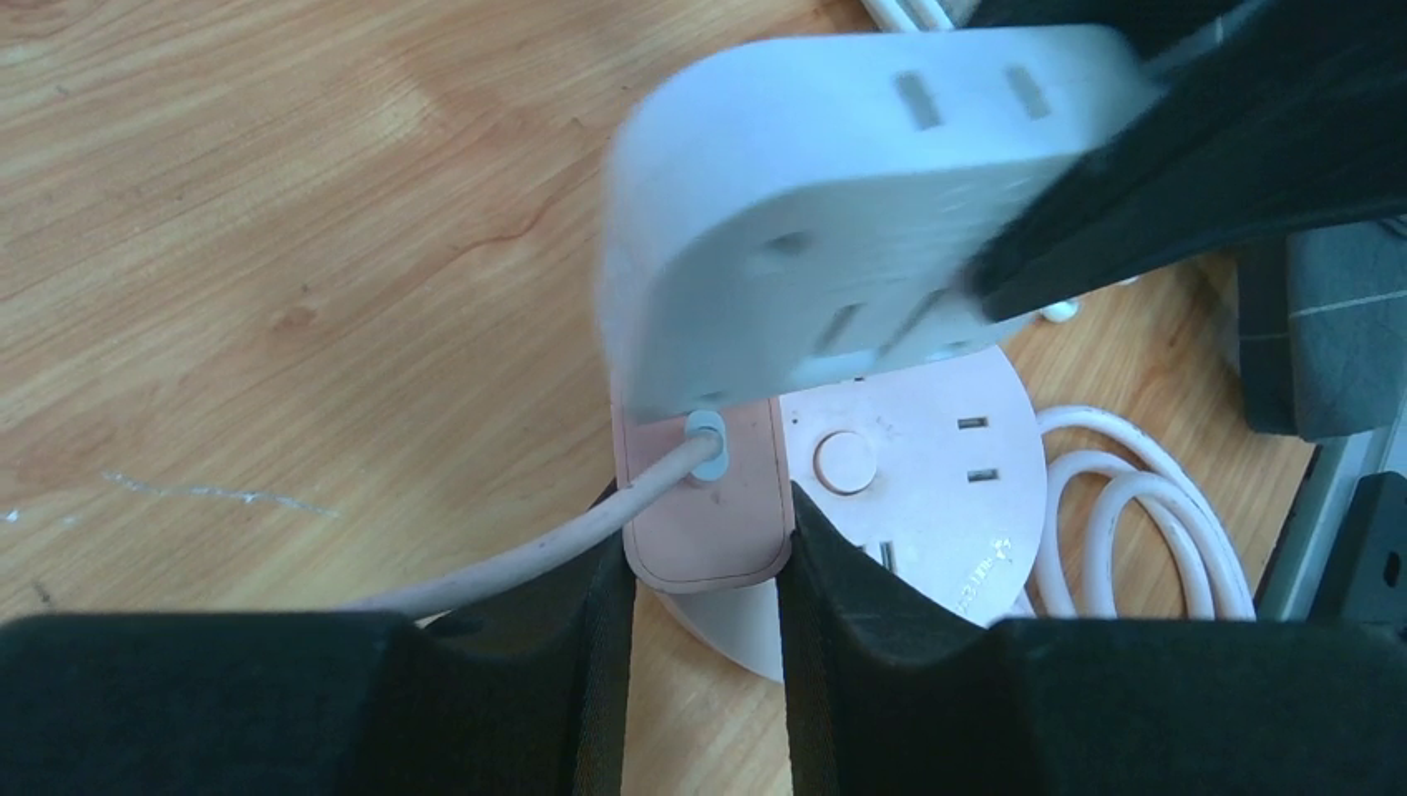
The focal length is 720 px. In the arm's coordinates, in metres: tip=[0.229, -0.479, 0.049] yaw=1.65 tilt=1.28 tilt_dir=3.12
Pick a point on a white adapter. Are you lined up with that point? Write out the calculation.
White adapter: at (828, 161)
Going straight down, the gripper lands at: (712, 494)
Offset right in the picture: about -0.022 m, ignoring height (the point only appears right of the landing spot because of the viewpoint)
Offset up in the picture: about 0.002 m
Picture right, in the arm's axes = (cos(yaw), sin(yaw)) = (cos(1.65), sin(1.65)) = (-0.079, 0.997)
Picture up, in the arm's axes = (-sin(yaw), cos(yaw)) = (-0.997, -0.079)
Move = offset right * picture right + offset up * picture up = -0.022 * (-0.079, 0.997) + 0.002 * (-0.997, -0.079) = (0.000, -0.022) m
New position = tip + move = (0.229, -0.479) + (0.000, -0.022) = (0.229, -0.501) m
Distance to move = sqrt(0.000^2 + (-0.022)^2) = 0.022 m
Lined up (within 0.02 m)? 0.022 >= 0.02, so no
